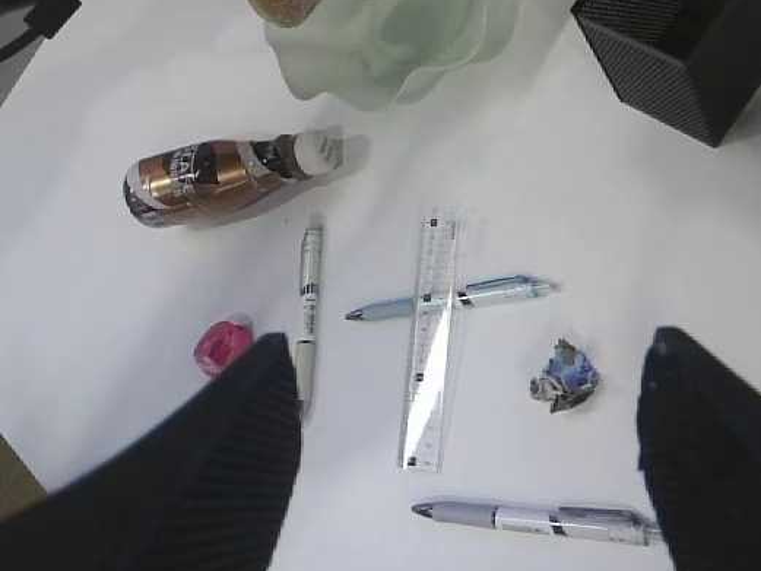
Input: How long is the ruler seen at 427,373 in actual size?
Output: 16.4 centimetres.
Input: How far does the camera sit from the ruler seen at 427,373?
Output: 45.9 centimetres.
